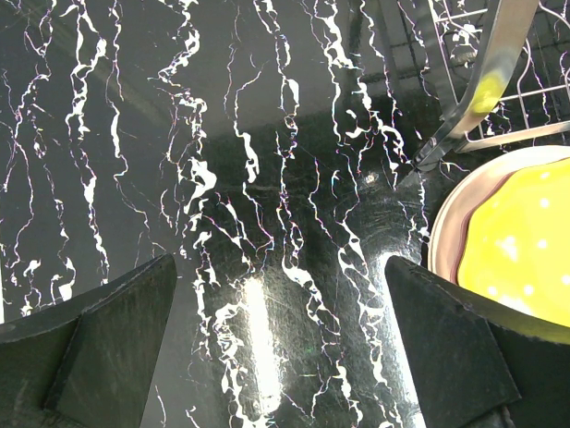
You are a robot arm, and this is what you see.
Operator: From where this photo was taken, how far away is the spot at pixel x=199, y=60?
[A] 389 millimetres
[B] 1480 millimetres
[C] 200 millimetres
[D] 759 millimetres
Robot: [A] 389 millimetres
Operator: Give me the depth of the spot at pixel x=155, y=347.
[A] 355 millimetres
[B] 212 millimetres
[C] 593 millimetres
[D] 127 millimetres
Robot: [D] 127 millimetres
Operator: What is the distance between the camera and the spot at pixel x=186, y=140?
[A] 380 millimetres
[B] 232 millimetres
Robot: [A] 380 millimetres
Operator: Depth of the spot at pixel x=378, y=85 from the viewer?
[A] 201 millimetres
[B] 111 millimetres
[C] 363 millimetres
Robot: [C] 363 millimetres
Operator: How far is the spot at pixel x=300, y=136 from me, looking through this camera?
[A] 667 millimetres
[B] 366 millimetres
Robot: [B] 366 millimetres
